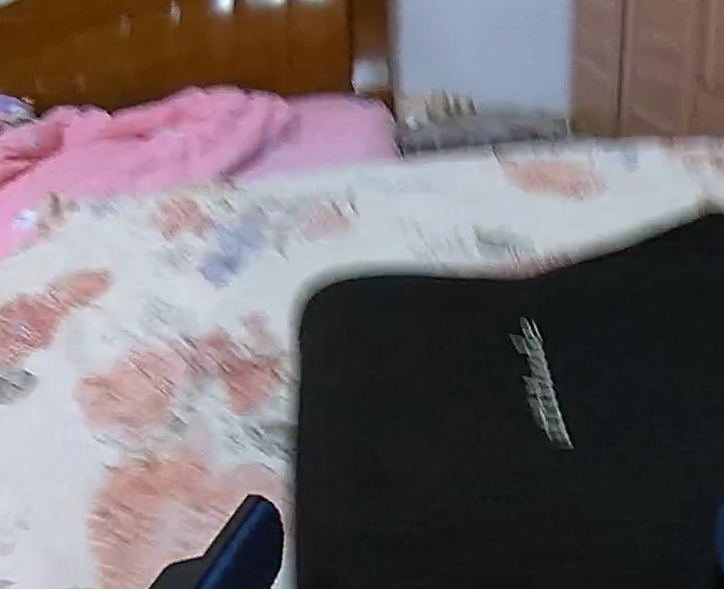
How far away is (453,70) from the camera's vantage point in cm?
177.8

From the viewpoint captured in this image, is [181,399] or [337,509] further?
[181,399]

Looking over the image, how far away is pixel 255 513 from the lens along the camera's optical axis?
10.8 cm

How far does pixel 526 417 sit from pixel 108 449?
0.199 metres

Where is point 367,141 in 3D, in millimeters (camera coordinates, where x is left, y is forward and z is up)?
(-2, 1205, 322)

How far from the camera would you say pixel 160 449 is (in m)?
0.258

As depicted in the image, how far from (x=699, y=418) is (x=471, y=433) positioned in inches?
3.31

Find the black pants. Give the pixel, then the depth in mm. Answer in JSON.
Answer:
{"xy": [599, 498], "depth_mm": 155}

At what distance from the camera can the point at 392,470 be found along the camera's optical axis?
177 millimetres

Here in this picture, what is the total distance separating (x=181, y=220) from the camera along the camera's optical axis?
1.750 ft

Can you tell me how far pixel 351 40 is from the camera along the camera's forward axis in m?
1.624

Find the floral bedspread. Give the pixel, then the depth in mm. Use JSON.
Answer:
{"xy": [37, 404], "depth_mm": 298}

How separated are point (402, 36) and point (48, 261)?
5.001 ft

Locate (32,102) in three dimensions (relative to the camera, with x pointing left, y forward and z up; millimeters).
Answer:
(1123, 1614, 634)

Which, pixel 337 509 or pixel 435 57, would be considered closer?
pixel 337 509

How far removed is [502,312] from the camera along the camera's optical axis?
0.241 metres

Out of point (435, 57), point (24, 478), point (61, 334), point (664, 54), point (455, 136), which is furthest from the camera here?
point (435, 57)

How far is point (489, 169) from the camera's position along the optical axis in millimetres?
523

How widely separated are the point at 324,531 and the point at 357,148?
1.063m
